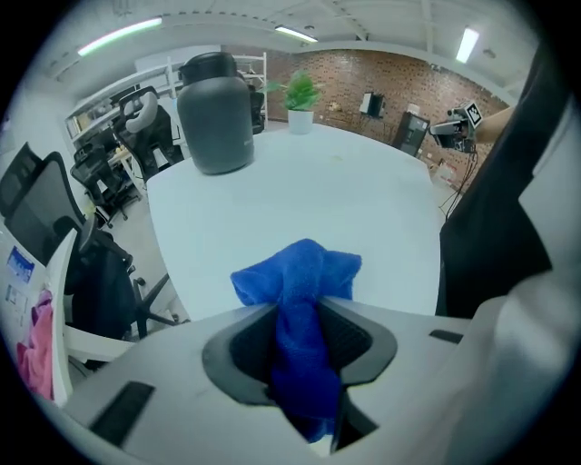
the cloth located at [300, 293] distance from the spot at [399, 167]	46 cm
sensor-to-spot at [182, 283] distance	11 cm
the spot at [286, 209] minus the cloth located at [300, 293] depth	9 cm
extra depth of the spot at [399, 167] over the spot at [385, 243]	18 cm
further back: the spot at [398, 119] or the spot at [310, 260]	the spot at [398, 119]
the spot at [385, 243] to the spot at [182, 283] dist	23 cm
